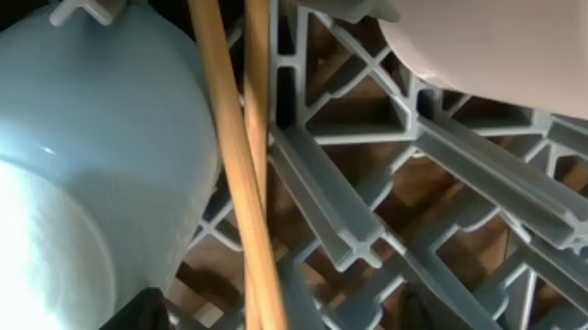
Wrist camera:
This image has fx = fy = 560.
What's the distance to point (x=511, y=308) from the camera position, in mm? 241 mm.
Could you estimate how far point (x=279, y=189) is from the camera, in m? 0.209 m.
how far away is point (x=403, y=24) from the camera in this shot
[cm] 15.6 cm.
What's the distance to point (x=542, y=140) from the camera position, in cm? 21.1 cm.
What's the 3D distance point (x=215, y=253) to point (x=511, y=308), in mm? 126 mm.
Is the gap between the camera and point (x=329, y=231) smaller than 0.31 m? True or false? True.
